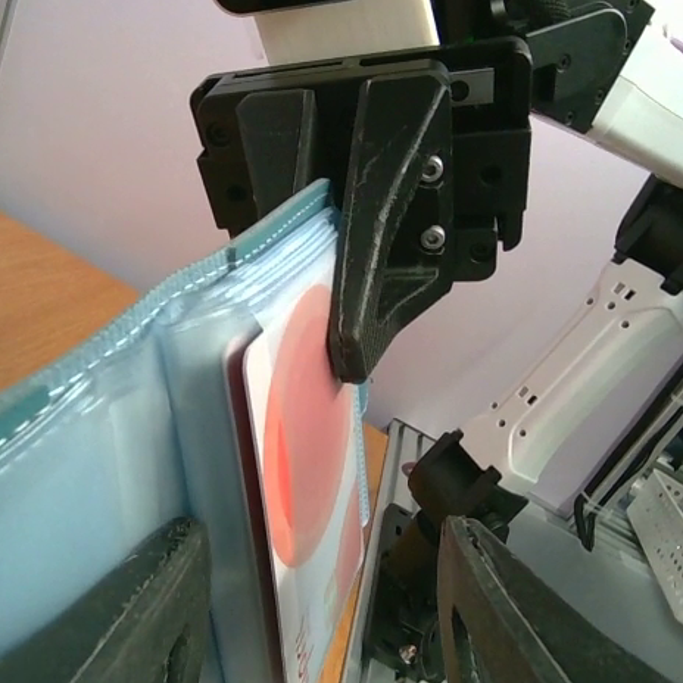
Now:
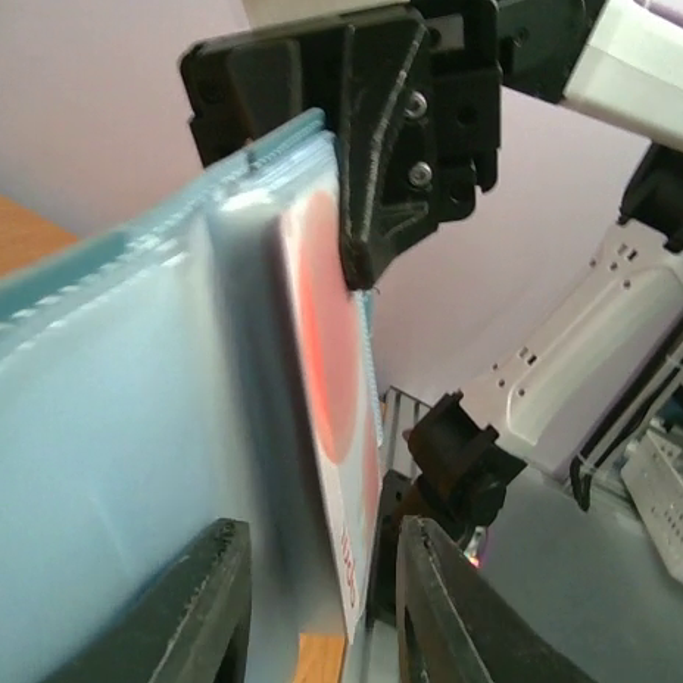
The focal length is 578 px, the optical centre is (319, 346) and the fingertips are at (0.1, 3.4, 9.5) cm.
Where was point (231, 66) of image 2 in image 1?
[241, 116]
